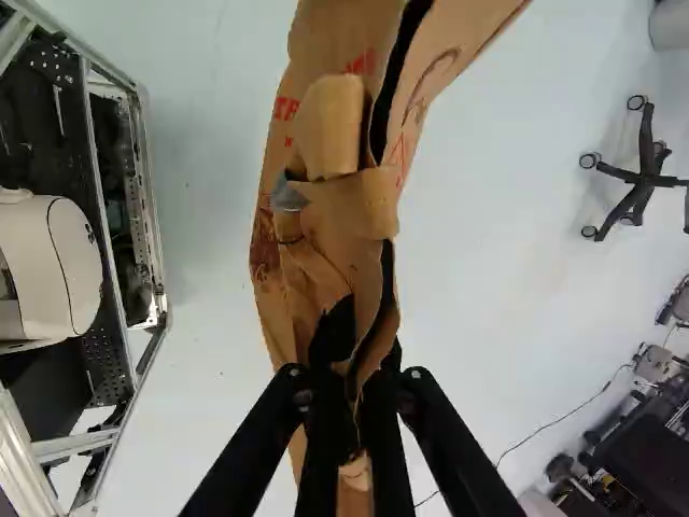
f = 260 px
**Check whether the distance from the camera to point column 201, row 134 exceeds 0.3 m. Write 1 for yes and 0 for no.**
1

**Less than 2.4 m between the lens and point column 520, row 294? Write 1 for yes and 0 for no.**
1

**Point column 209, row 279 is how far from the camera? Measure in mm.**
734 mm.

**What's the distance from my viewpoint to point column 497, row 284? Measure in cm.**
Around 123.1 cm.

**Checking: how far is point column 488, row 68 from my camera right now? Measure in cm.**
Somewhere near 85.0 cm.

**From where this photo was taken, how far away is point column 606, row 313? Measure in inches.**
Close to 72.1 in.

